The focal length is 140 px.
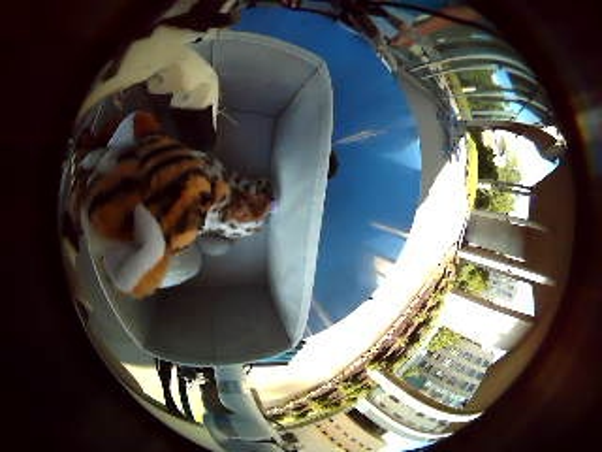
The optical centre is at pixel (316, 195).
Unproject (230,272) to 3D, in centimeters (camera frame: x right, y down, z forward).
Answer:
(-15.0, 11.3, 21.4)

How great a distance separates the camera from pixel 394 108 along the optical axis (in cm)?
38.6

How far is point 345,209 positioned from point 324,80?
0.28 meters

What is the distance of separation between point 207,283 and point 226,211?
0.17 meters

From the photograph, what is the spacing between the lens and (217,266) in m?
0.20

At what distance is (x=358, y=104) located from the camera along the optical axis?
312 mm

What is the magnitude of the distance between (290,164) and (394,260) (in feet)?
1.91

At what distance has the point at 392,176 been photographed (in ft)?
1.38

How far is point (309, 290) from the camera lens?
12.8cm

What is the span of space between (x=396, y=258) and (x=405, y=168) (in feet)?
1.21

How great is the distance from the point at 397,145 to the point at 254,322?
0.59m

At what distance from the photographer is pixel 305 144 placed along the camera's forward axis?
13.0cm

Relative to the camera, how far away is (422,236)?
230.0 centimetres

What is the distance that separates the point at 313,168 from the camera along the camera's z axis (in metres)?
0.12

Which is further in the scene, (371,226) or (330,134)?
(371,226)

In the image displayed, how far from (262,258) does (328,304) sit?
0.27 metres

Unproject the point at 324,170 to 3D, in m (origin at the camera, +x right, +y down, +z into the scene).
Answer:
(0.007, -0.030, 0.113)

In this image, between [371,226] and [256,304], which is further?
[371,226]

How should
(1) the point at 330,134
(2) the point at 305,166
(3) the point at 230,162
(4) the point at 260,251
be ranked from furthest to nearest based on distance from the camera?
1. (4) the point at 260,251
2. (3) the point at 230,162
3. (2) the point at 305,166
4. (1) the point at 330,134

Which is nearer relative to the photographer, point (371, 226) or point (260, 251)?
point (260, 251)

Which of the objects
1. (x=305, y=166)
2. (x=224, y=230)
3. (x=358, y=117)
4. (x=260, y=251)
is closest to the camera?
(x=305, y=166)

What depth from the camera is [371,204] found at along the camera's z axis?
0.39 m

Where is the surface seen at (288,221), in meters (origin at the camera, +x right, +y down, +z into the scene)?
(-0.030, 0.015, 0.159)
